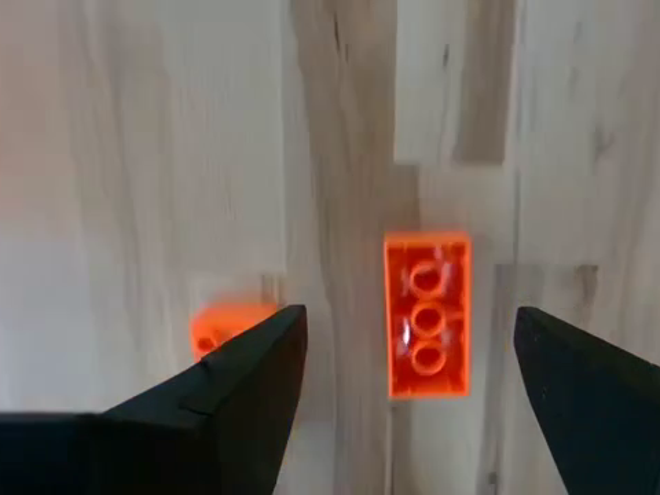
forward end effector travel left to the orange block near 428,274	0.056 m
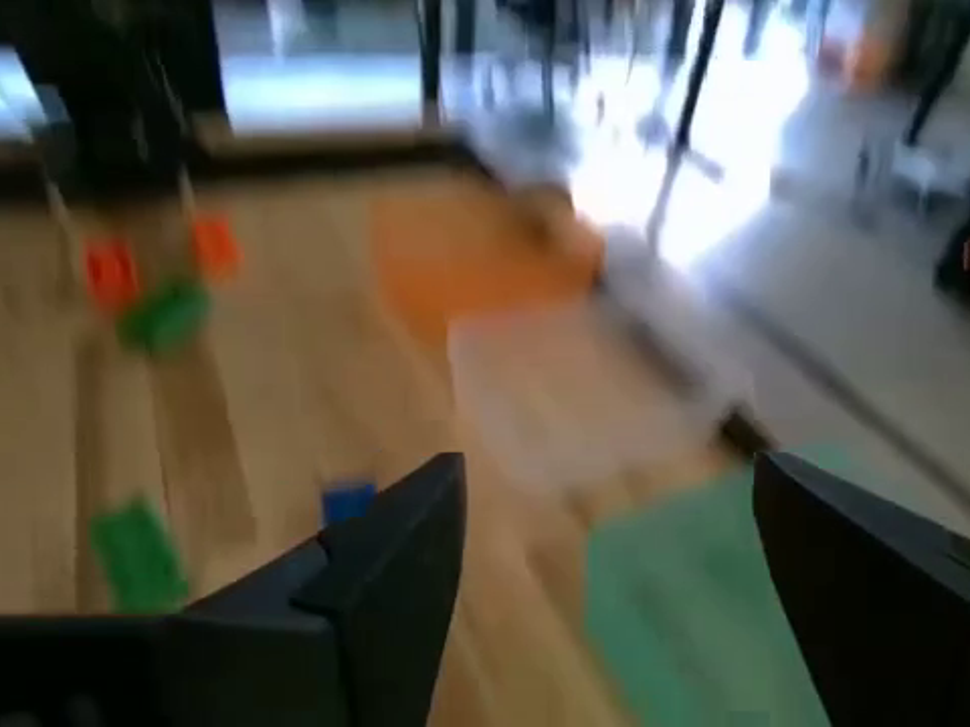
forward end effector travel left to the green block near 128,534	0.205 m
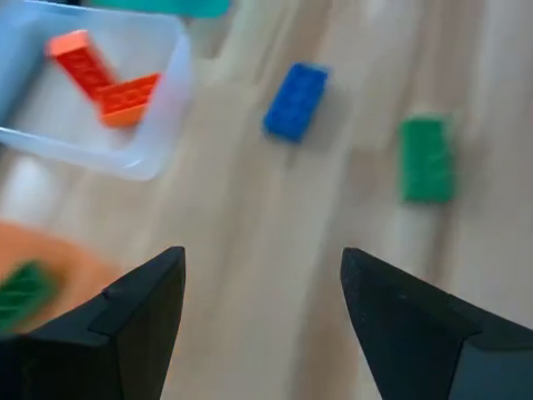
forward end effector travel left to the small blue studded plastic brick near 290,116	0.196 m
